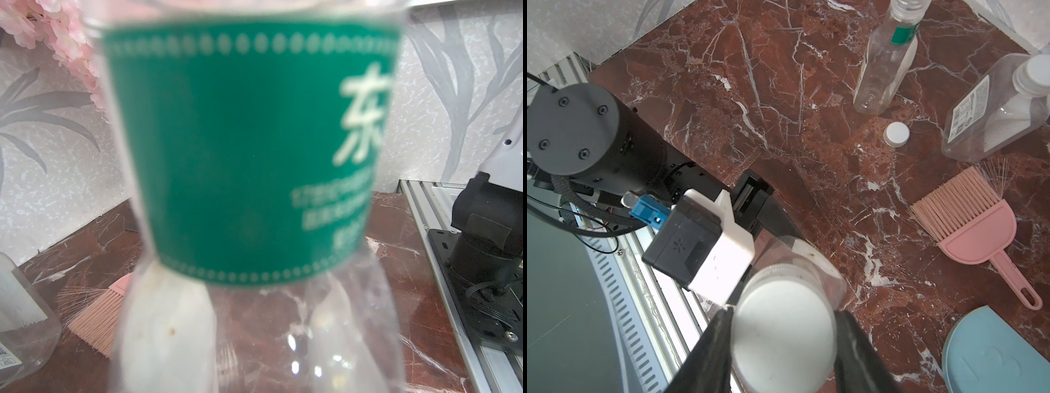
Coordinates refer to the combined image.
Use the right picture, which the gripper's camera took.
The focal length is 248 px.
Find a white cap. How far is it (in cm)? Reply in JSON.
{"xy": [784, 337], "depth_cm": 9.0}
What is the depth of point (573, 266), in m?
0.439
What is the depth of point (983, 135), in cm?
33.5
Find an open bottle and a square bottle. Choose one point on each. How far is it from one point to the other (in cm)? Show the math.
Open bottle: pixel (888, 62), depth: about 33.2 cm
Square bottle: pixel (997, 108), depth: about 30.1 cm
Difference in the image plane: about 13.7 cm
Depth difference = 33.2 - 30.1 = 3.1 cm
Distance = sqrt(difference in the image plane^2 + depth difference^2) = sqrt(13.7^2 + 3.1^2) = 14.0 cm
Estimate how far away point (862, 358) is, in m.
0.068
